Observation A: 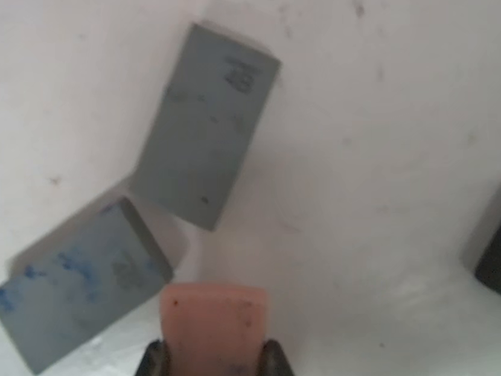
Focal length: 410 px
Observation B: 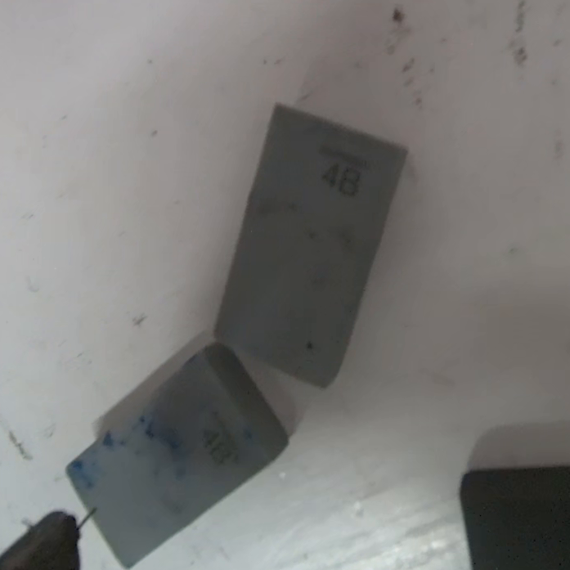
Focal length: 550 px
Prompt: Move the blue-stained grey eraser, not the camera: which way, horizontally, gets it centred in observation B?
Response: right

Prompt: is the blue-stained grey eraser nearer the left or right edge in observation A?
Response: left

